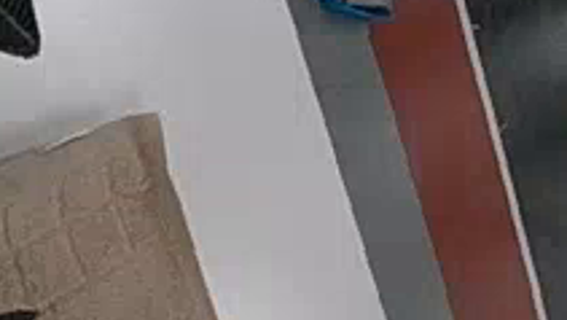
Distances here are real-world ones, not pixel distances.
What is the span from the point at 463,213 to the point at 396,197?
53.3cm

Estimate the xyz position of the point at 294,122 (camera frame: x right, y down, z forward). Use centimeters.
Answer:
(0.7, -2.7, 42.1)

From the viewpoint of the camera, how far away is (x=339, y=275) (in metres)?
0.435

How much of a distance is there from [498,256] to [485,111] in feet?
2.283

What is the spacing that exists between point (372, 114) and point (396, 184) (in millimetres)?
272

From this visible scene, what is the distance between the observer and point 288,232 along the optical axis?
1.309ft

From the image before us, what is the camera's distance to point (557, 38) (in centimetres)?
396.7

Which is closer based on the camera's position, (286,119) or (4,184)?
(4,184)

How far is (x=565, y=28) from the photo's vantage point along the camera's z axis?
415.9 centimetres

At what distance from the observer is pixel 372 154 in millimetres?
2059

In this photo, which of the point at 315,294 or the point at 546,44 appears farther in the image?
the point at 546,44

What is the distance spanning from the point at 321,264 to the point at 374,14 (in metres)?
1.715

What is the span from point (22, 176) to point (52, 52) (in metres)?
0.065

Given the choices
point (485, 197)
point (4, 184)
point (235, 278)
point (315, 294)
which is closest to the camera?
point (4, 184)

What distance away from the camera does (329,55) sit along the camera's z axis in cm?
195.7

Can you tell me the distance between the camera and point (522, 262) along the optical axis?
2929mm

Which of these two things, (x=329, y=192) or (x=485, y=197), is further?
(x=485, y=197)

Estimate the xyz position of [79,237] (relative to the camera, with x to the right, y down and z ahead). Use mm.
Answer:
(-101, 38, 281)

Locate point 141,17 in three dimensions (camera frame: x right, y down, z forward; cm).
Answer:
(-8.1, -8.1, 33.2)

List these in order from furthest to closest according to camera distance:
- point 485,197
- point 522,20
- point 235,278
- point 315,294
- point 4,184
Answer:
point 522,20 → point 485,197 → point 315,294 → point 235,278 → point 4,184

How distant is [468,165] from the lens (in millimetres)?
2624

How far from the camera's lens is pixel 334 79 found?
1.955m

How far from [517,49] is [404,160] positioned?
1549 mm
